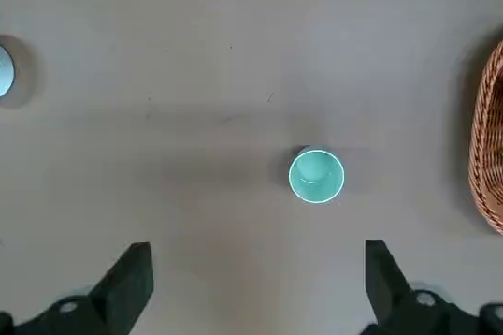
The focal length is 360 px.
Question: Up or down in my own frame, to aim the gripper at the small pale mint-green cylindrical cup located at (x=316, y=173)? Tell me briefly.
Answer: You'd move down.

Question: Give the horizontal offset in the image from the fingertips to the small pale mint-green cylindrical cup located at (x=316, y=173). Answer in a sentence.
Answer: The left/right displacement of the small pale mint-green cylindrical cup located at (x=316, y=173) relative to the tool tip is 6.2cm to the right.

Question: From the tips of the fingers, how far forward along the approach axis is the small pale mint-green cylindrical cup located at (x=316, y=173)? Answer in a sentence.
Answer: The small pale mint-green cylindrical cup located at (x=316, y=173) lies ahead of the gripper tips, along the gripper axis, by 40.9cm.

